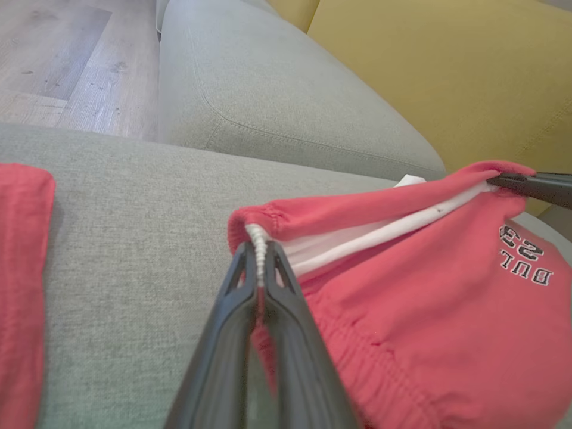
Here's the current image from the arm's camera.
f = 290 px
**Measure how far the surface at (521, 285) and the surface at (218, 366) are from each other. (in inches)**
9.1 inches

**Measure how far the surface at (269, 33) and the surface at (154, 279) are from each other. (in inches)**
33.1 inches

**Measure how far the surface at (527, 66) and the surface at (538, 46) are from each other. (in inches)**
1.6 inches

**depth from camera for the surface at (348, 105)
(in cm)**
57.4 centimeters

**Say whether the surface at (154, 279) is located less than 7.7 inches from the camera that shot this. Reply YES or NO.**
YES

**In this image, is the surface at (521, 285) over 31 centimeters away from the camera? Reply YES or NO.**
NO

